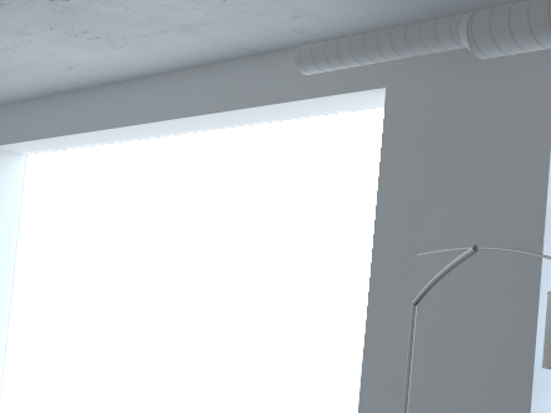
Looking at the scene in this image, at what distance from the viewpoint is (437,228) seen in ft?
19.9

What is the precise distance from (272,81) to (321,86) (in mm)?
462

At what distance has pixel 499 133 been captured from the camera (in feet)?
19.2

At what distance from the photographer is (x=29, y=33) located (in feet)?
24.5

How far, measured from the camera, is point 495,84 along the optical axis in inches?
234

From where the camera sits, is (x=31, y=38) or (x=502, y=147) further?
(x=31, y=38)

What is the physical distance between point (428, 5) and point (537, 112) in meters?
0.89

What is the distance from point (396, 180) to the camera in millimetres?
6340

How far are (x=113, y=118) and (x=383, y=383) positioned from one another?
3.44 metres

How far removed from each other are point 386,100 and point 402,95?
125 millimetres

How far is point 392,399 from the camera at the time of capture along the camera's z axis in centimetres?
609

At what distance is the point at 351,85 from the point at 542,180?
5.12ft

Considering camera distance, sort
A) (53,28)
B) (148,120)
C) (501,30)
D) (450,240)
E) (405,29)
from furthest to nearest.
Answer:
(148,120) → (53,28) → (450,240) → (405,29) → (501,30)

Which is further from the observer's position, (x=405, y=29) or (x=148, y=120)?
(x=148, y=120)

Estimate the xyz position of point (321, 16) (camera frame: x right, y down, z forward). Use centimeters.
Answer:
(27, -109, 650)

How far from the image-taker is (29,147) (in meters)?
9.69

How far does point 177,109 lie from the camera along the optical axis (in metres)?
7.98

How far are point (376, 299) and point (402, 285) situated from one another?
21cm

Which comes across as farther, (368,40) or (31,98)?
(31,98)

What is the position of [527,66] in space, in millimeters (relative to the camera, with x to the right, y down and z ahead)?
(1316, -726, 5805)

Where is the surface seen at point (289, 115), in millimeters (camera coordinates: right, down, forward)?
(100, -602, 7502)

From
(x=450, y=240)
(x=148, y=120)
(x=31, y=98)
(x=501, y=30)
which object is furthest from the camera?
(x=31, y=98)

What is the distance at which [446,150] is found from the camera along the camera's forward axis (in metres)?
6.11
